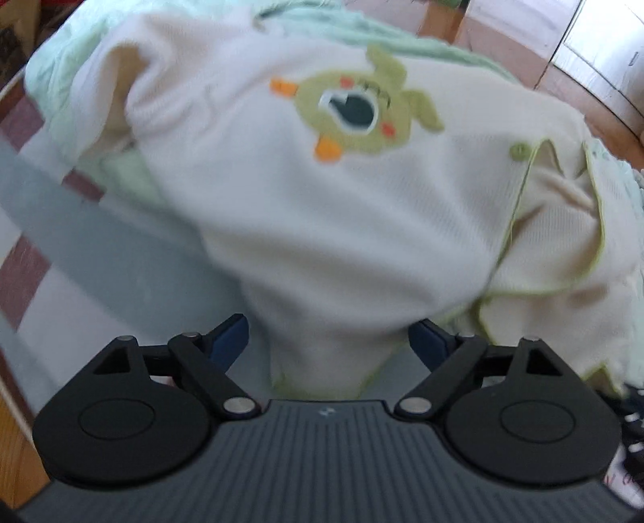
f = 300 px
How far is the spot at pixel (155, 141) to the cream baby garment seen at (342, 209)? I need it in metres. 0.138
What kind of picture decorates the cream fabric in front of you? a green cartoon animal
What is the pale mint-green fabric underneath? the cream garment
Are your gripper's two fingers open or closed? open
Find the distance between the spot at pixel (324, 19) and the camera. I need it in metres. 0.332
